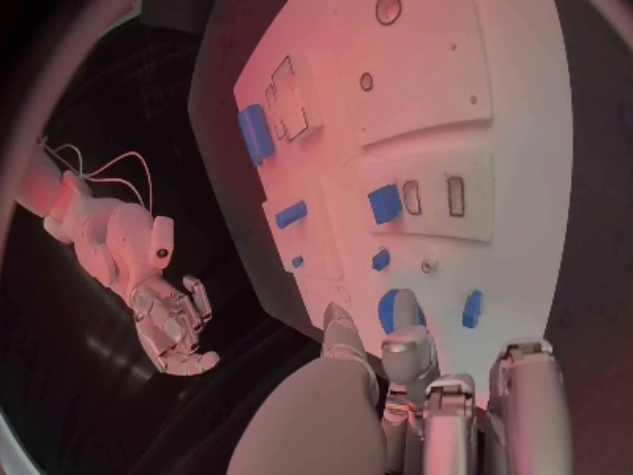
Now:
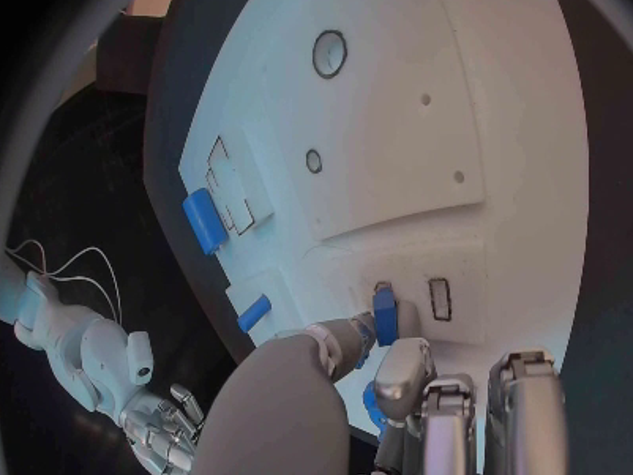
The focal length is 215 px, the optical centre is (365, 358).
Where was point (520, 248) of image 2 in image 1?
[520, 159]
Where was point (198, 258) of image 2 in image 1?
[236, 171]
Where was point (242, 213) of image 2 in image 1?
[296, 122]
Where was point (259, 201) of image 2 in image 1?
[313, 113]
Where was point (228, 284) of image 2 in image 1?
[264, 199]
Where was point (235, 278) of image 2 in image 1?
[275, 188]
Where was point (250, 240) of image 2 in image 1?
[296, 151]
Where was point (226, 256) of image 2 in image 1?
[269, 170]
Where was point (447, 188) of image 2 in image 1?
[464, 107]
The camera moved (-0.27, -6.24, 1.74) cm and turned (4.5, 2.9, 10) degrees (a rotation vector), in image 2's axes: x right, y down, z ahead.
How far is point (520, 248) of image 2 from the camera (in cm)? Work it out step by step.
Same point in image 1: (520, 159)
Lens distortion: too large to triangulate
Depth by eye ≈ 8.4 cm
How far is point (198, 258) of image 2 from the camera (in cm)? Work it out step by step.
Same point in image 1: (236, 171)
Lens distortion: too large to triangulate
Depth by eye ≈ 30.1 cm
